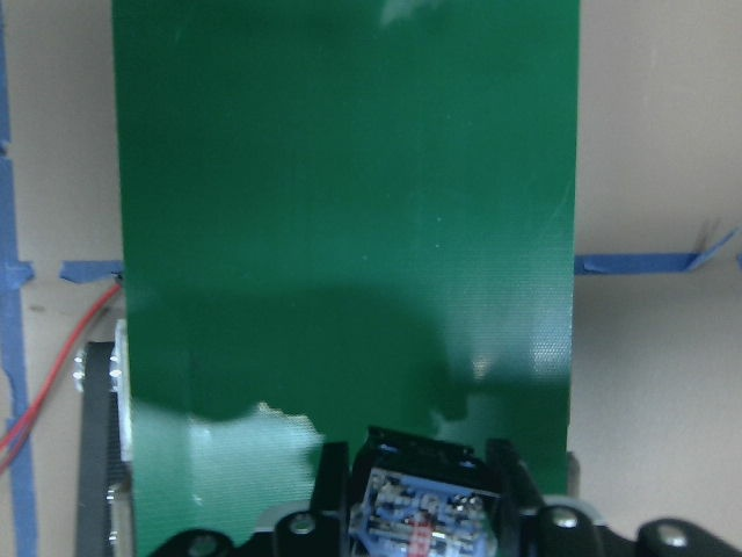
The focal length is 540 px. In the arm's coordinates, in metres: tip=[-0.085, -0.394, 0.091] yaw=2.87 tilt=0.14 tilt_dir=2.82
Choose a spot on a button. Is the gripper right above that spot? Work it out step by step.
Button: at (423, 512)
Spot straight below the gripper: (415, 473)
Error right in the image ≈ -0.002 m
Error up in the image ≈ 0.000 m
Image right, in the arm's axes = (cos(yaw), sin(yaw)) = (cos(2.87), sin(2.87)) = (-0.963, 0.268)
Image up, in the arm's axes = (-sin(yaw), cos(yaw)) = (-0.268, -0.963)
Move = error right * image right + error up * image up = -0.002 * (-0.963, 0.268) + 0.000 * (-0.268, -0.963) = (0.002, -0.001) m
Target = tip + move = (-0.085, -0.394) + (0.002, -0.001) = (-0.083, -0.395) m
Distance to move = sqrt(0.002^2 + (-0.001)^2) = 0.002 m
Lined up (within 0.02 m)? 0.002 < 0.02, so yes
